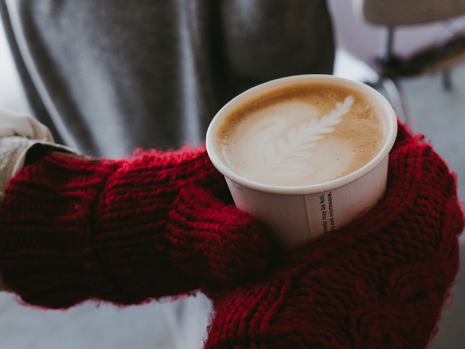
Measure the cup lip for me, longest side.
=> approximately 9.0 cm
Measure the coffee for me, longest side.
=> approximately 8.4 cm
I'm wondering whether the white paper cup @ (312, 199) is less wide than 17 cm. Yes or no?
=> yes
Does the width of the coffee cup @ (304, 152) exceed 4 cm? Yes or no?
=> yes
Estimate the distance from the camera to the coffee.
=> approximately 39.8 cm
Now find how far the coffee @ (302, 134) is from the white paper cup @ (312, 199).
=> approximately 4.8 cm
